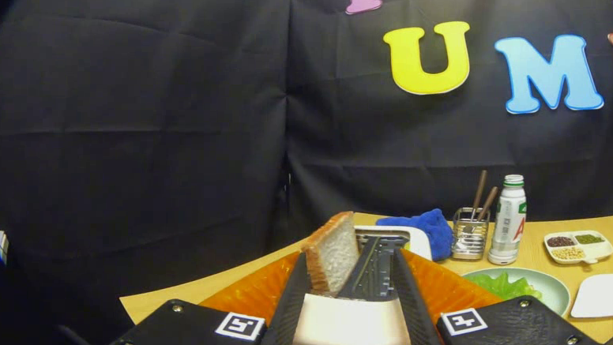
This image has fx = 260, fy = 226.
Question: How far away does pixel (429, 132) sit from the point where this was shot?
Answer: Around 743 millimeters

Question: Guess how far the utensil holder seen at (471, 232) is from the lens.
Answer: Around 436 millimeters

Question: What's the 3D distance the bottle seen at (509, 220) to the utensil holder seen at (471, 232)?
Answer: Around 98 millimeters

